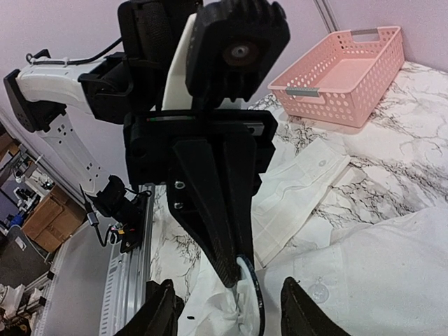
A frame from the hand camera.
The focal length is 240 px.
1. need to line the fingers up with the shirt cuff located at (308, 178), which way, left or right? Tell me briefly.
Easy: right.
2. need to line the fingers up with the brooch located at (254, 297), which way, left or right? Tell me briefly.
Easy: right.
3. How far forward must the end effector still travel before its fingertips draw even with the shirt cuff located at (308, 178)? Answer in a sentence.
It's 0.243 m.
